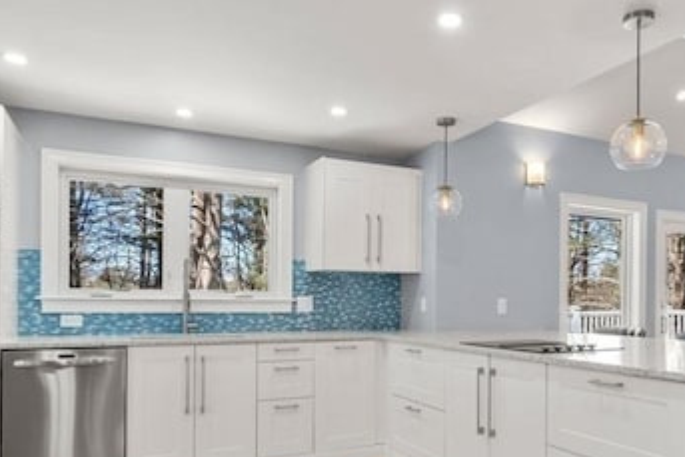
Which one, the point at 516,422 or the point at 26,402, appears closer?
the point at 516,422

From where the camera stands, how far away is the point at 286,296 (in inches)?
186

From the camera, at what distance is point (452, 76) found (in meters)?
3.46

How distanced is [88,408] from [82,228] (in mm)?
1309

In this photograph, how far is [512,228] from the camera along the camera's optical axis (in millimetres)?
4913

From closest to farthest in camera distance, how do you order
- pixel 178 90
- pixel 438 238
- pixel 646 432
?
1. pixel 646 432
2. pixel 178 90
3. pixel 438 238

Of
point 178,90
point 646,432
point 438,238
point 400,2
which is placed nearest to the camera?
point 646,432

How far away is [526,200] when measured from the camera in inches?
197

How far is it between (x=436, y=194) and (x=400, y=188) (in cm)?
51

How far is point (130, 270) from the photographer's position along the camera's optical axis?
4.48 m

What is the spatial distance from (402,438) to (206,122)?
2.49 meters

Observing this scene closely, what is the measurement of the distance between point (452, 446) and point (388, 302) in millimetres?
1800

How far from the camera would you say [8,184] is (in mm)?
3925

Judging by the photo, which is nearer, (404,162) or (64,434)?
(64,434)

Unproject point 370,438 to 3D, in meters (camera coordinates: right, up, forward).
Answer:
(0.20, -1.45, 4.18)

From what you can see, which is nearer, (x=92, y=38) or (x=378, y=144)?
(x=92, y=38)

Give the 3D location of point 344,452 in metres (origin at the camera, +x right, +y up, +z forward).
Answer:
(0.02, -1.51, 4.10)

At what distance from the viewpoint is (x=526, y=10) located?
2.69 metres

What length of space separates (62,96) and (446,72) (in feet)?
7.54

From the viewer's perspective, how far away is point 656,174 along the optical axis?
5.57 meters

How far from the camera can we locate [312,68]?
3464 mm

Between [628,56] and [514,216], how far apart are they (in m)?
2.03

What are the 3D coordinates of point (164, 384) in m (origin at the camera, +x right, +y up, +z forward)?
(-1.04, -0.94, 3.80)
